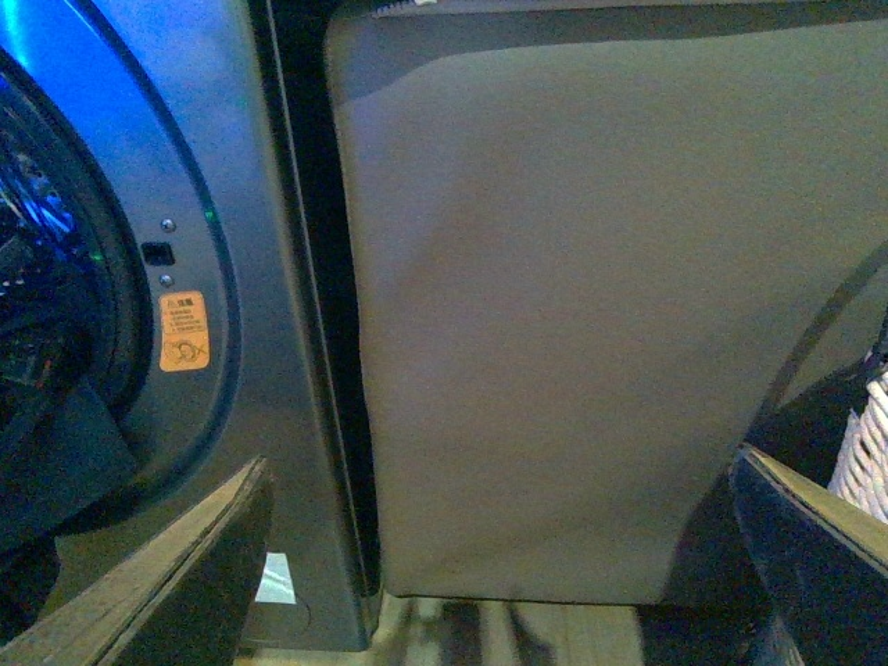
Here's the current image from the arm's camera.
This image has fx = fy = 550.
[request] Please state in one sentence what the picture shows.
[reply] The picture shows the grey metallic exterior of a large front-loading appliance with a round opening containing dark fabric, beside another large grey panel, with gripper jaws in the foreground.
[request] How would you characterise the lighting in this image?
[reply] Dim, with a blue glow at upper left
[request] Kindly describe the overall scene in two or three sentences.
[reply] Two large grey appliance-like bodies stand side by side on a pale floor, separated by a dark gap. The one on the left has a round opening with dark fabric hanging out of it and an orange label beside it. Two gripper jaws extend into view from the lower corners, and a white textured item is partly visible at the right edge.
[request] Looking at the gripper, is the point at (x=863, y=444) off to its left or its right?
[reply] Right
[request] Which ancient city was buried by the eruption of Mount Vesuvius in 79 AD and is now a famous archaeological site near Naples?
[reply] Pompeii
